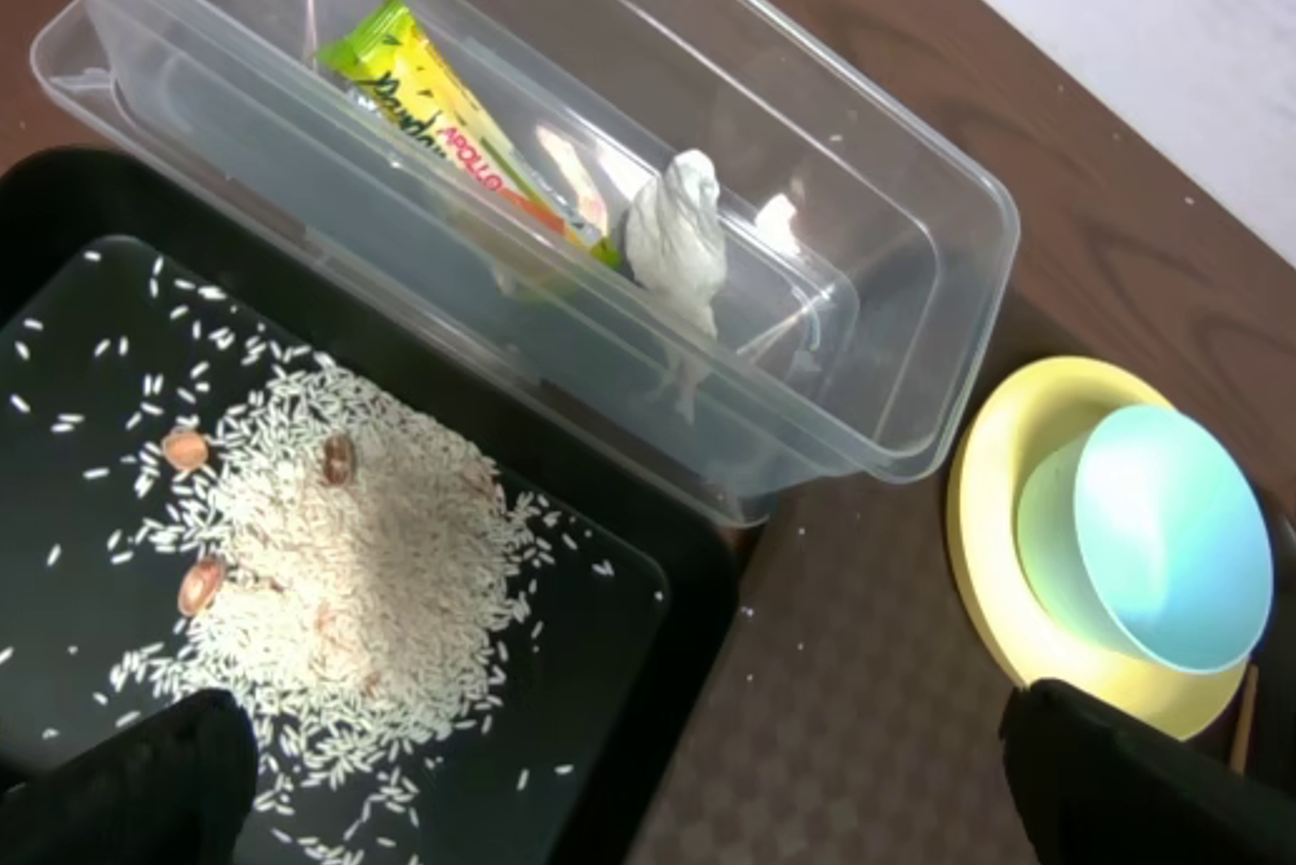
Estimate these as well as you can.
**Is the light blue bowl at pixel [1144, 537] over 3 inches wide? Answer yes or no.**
yes

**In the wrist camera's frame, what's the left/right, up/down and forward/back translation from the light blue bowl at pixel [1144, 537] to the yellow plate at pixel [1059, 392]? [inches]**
left: 1.3 inches, up: 2.9 inches and forward: 0.8 inches

